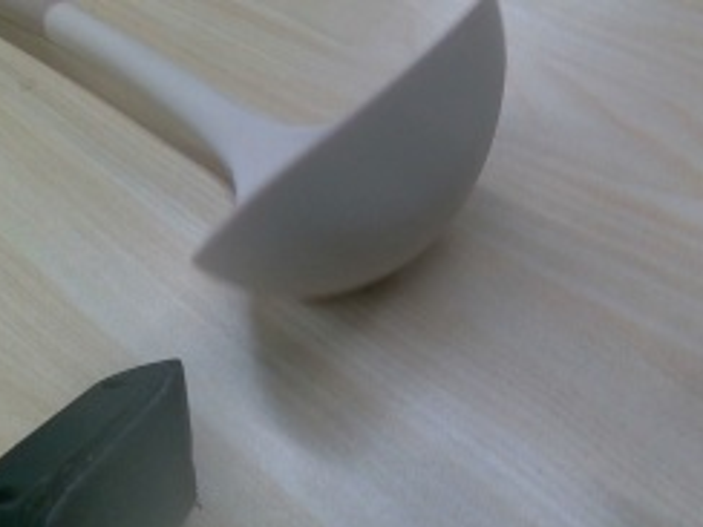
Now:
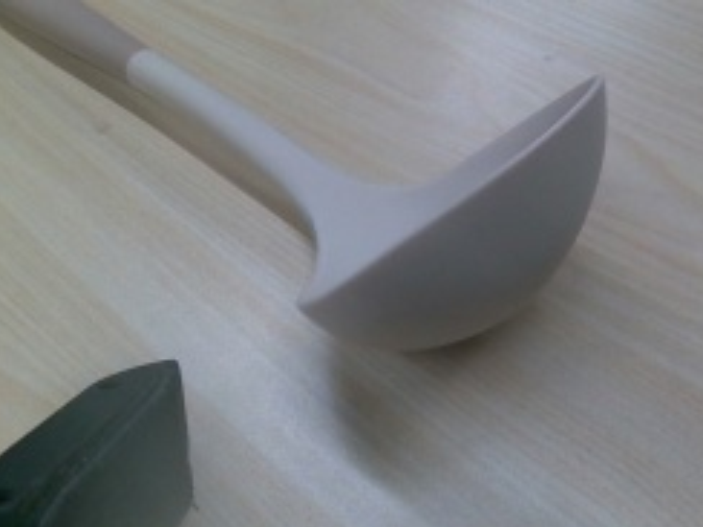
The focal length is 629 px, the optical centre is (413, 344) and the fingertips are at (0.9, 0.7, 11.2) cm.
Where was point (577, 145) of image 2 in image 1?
[472, 61]
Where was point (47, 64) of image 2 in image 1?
out of view
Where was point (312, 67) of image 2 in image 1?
[242, 17]
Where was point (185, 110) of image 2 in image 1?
[108, 64]
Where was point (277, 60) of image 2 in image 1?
[205, 11]
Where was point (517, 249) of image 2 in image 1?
[415, 169]
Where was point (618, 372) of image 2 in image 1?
[542, 305]
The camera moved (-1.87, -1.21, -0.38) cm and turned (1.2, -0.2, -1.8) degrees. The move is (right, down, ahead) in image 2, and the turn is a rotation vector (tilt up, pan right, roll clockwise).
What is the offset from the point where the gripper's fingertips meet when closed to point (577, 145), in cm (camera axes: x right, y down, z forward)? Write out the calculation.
Match in image 1: (472, 61)
Lens distortion: small
With the camera's turn undone = (472, 61) rotated by (-1.2, 0.2, 1.8) degrees = (482, 79)
Parallax in x = 482 - 577 = -95 px
Pixels from centre = 482 - 413 = 69 px
Depth = (focal length * move right - pixels from centre * move ahead) / parallax = (629 * (-1.87) - 69 * (-0.38)) / (-95) = (-1176.23 - (-26.22)) / (-95) = -1150.01 / (-95) = 12.1 cm
Right of the camera = (x - centre x) * depth / focal length = (577 - 413) * 12.1 / 629 = 3.2 cm
Down from the camera = (y - centre y) * depth / focal length = (145 - 344) * 12.1 / 629 = -3.8 cm
Offset = (right, down, depth) - fingertips = (3.2, -3.8, 12.1) - (0.9, 0.7, 11.2) = (2.3, -4.5, 0.9) cm
If I closed now, would that point be between the fingertips? no
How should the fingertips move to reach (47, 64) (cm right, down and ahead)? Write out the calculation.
Match in image 1: out of view, so can't triangulate
Depth by eye: about 24.0 cm
Right of the camera: about -14.1 cm
Down from the camera: about -10.8 cm
Offset = (right, down, depth) - fingertips = (-14.1, -10.8, 24.0) - (0.9, 0.7, 11.2) = (-15.0, -11.5, 12.8) cm
If I closed now, would that point be between the fingertips? no
